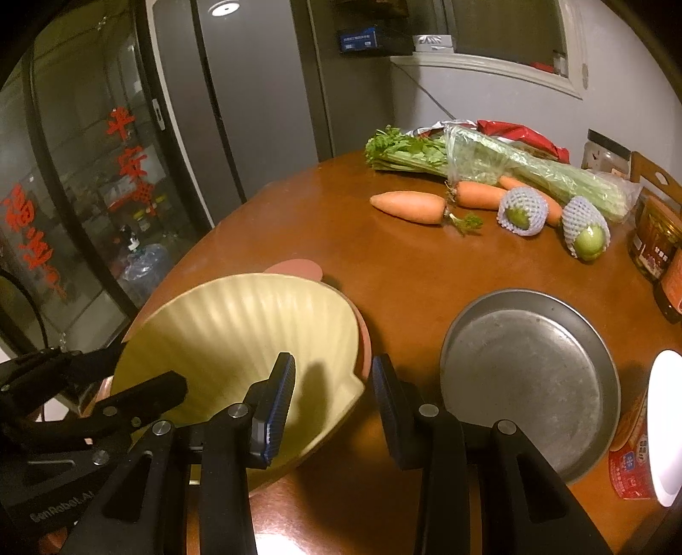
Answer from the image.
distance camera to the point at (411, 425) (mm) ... 73
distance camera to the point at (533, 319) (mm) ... 154
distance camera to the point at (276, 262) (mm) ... 245
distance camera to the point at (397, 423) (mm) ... 74
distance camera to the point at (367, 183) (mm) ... 351
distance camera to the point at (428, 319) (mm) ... 178
